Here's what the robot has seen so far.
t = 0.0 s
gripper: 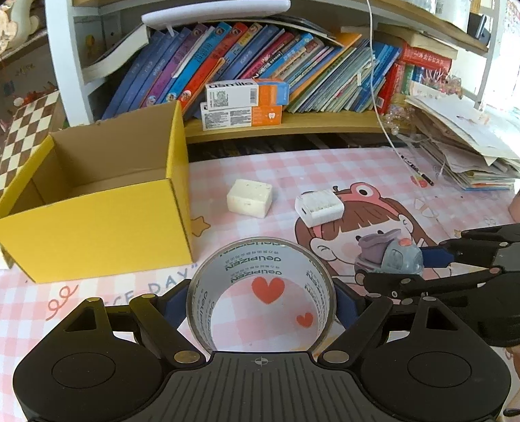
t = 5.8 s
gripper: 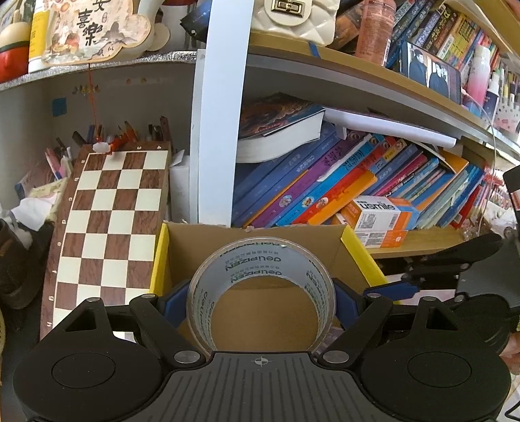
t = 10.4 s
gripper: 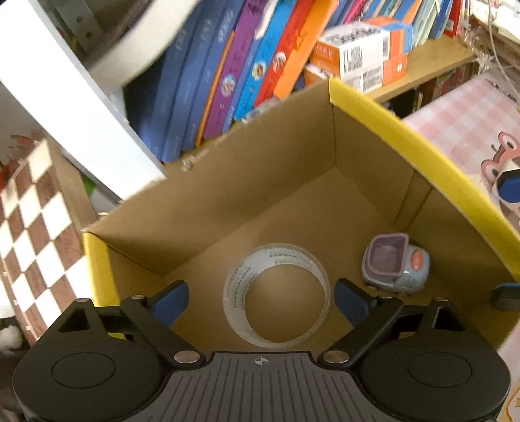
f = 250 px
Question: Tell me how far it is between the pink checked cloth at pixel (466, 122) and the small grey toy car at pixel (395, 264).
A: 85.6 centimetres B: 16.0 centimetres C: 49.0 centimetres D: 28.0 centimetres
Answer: D: 28.0 centimetres

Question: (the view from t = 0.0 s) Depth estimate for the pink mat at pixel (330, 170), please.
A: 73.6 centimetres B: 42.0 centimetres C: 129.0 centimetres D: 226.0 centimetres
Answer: B: 42.0 centimetres

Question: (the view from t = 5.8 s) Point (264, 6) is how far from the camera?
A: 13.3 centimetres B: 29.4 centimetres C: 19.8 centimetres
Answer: C: 19.8 centimetres

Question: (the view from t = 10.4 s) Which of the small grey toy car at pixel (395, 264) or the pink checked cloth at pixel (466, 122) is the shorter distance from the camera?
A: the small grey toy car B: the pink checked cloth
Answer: A: the small grey toy car

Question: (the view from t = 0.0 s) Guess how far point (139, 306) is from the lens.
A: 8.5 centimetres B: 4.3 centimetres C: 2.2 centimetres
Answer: A: 8.5 centimetres

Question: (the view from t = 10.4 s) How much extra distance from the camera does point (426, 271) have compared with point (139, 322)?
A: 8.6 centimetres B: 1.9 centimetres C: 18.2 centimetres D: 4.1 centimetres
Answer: A: 8.6 centimetres

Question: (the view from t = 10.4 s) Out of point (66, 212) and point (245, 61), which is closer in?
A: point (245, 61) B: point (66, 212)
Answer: B: point (66, 212)

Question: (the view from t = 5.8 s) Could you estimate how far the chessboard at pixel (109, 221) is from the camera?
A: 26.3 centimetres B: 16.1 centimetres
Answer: A: 26.3 centimetres

